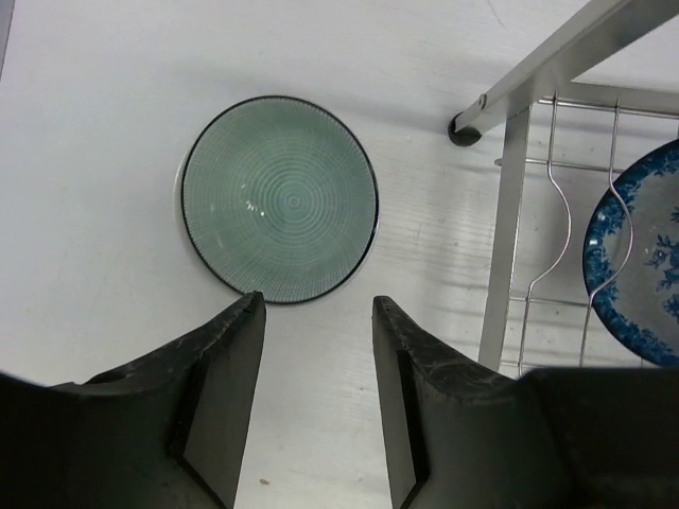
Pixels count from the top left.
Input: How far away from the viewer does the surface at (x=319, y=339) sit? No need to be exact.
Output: about 30 cm
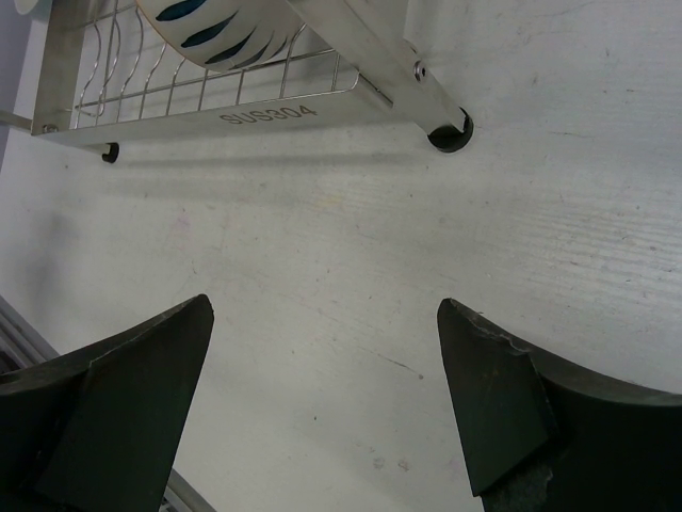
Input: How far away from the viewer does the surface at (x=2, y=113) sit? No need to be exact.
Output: about 41 cm
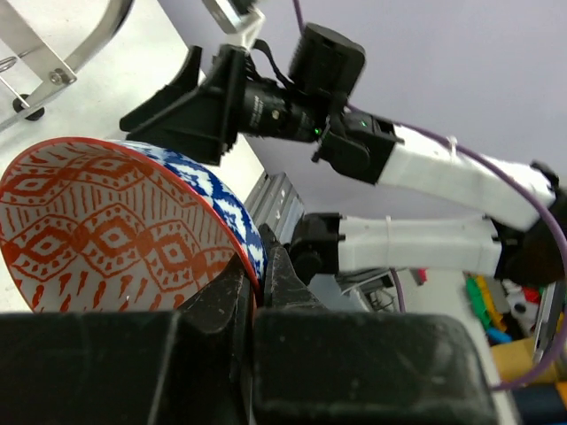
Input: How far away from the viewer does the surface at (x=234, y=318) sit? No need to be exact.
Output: about 8 cm
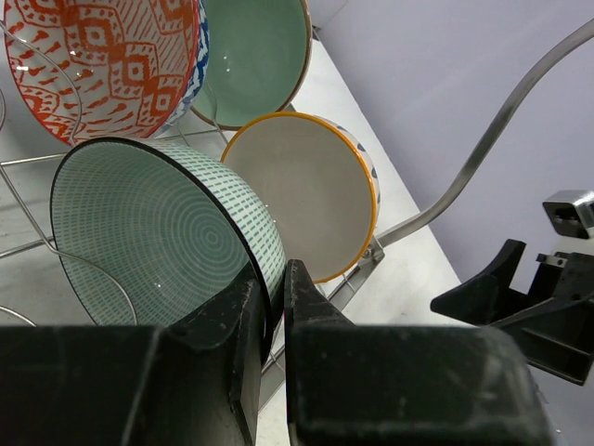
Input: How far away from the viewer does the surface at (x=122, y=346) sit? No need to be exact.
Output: about 3 cm
